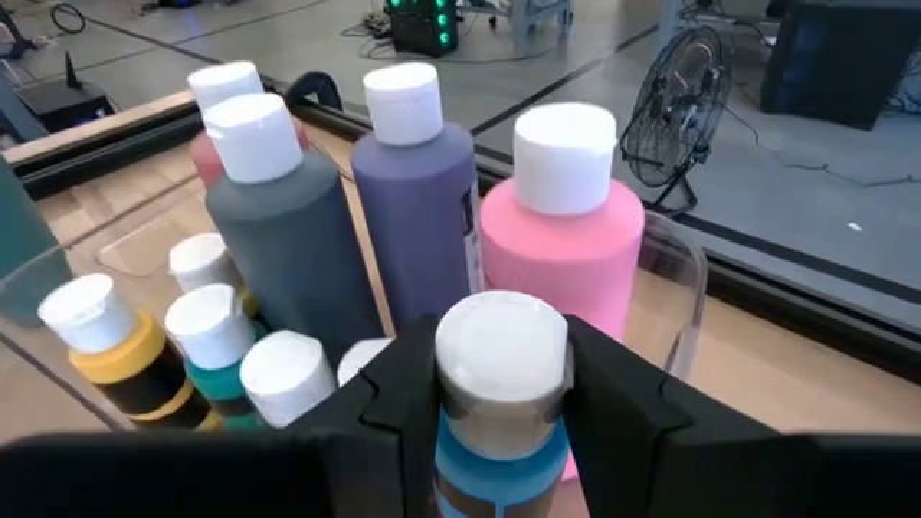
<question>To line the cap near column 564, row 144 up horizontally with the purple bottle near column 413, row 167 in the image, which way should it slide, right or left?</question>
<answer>left</answer>
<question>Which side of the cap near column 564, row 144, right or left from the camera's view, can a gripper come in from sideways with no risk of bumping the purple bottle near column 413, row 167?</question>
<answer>right</answer>
